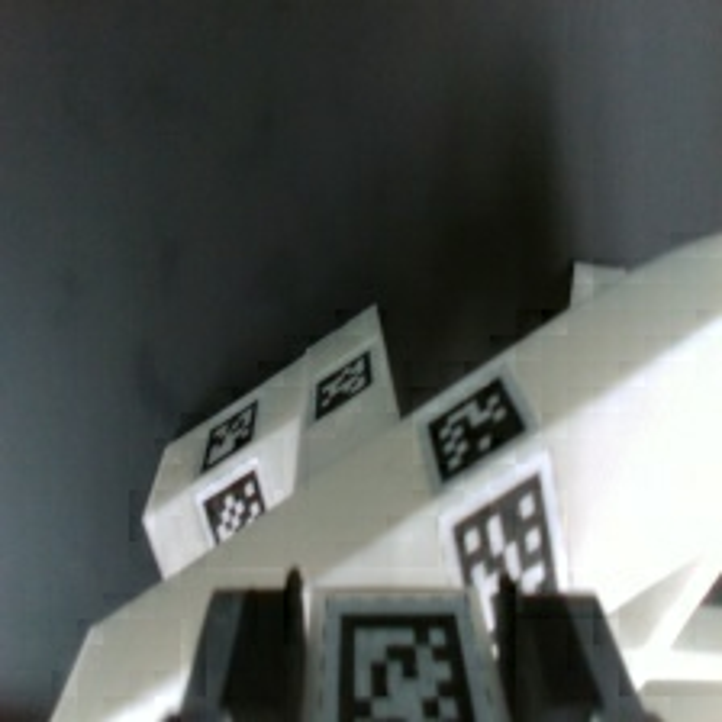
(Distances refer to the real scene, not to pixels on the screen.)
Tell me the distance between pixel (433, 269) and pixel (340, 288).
3.7 cm
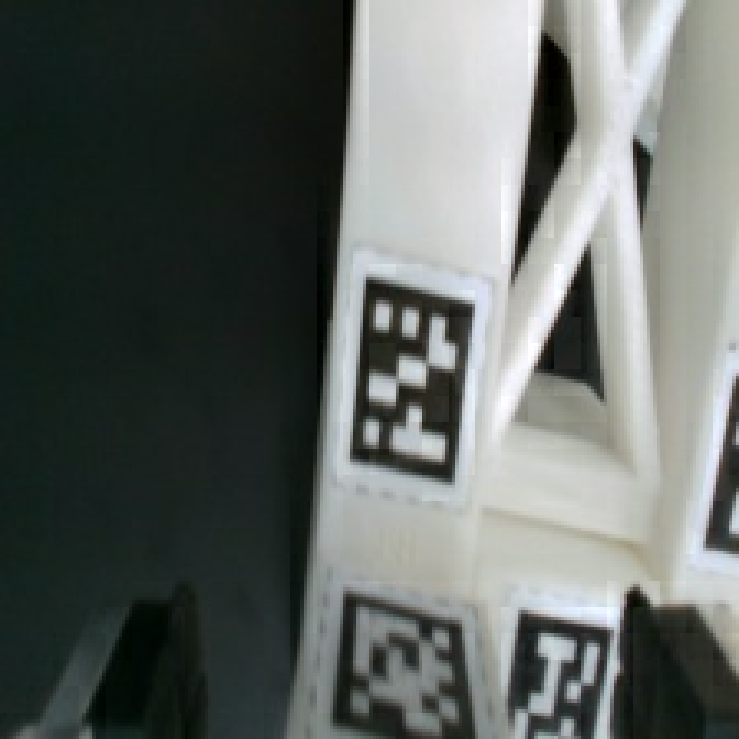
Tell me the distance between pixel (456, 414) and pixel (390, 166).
2.6 cm
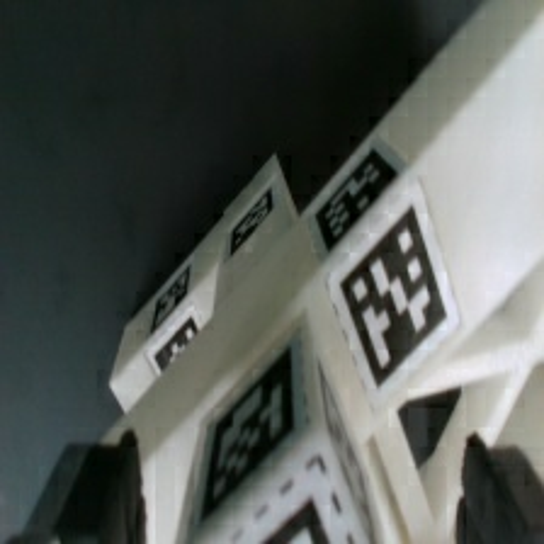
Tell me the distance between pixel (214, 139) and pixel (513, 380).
13.1 cm
